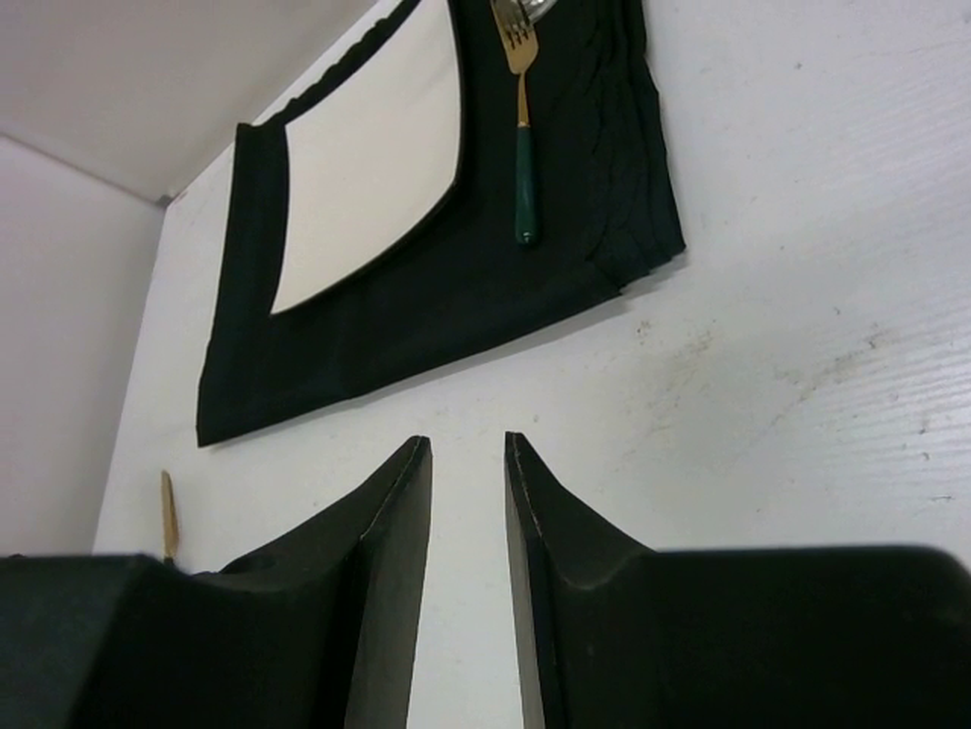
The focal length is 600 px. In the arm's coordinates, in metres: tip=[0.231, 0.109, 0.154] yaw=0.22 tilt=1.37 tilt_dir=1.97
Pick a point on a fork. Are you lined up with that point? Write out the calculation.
Fork: at (518, 31)
Spot straight below the gripper: (701, 518)
Error right in the picture ≈ -0.062 m
Error up in the picture ≈ 0.323 m
Picture right, in the arm's axes = (cos(yaw), sin(yaw)) = (cos(0.22), sin(0.22)) = (0.976, 0.218)
Picture up, in the arm's axes = (-sin(yaw), cos(yaw)) = (-0.218, 0.976)
Move = error right × picture right + error up × picture up = -0.062 × (0.976, 0.218) + 0.323 × (-0.218, 0.976) = (-0.131, 0.302) m
New position = tip + move = (0.231, 0.109) + (-0.131, 0.302) = (0.100, 0.411) m
Distance to move = √((-0.131)² + 0.302²) = 0.329 m
Lined up (within 0.02 m)? 0.329 ≥ 0.02, so no
